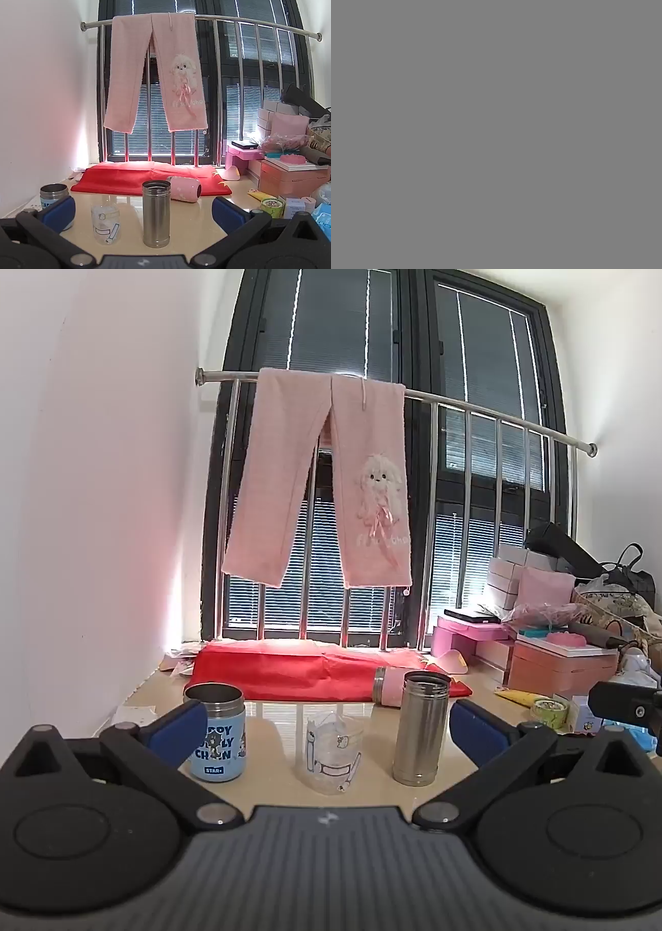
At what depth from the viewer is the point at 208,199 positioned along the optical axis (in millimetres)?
720

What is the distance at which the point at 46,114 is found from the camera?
0.775 m

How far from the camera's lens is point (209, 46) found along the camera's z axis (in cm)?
113.2

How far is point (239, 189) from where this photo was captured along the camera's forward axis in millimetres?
803

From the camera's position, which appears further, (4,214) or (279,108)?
(279,108)

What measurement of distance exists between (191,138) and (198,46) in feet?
1.804

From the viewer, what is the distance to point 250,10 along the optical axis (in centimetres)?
115.1

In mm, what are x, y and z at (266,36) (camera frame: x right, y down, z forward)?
(643, -615, 1112)

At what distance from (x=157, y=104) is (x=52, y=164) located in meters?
0.642

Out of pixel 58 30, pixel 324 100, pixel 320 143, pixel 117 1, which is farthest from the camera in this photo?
pixel 117 1

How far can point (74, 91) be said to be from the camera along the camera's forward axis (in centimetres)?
103.0

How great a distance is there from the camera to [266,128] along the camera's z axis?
3.098 ft

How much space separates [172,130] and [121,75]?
0.387m

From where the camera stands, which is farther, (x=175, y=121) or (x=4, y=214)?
(x=175, y=121)

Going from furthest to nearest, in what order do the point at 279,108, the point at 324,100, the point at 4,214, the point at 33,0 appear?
the point at 324,100, the point at 279,108, the point at 33,0, the point at 4,214

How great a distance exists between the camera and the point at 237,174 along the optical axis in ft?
3.109

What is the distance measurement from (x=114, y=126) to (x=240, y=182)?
0.673 m

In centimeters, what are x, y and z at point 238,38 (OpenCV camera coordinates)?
(42.6, -54.9, 107.3)

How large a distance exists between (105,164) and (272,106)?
92.8cm

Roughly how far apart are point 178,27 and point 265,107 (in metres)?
0.624

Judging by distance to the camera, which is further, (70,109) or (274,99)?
(274,99)

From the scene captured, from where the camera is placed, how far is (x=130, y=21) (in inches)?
40.31

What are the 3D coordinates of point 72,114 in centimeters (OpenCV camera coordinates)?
(-48.3, -11.3, 102.8)
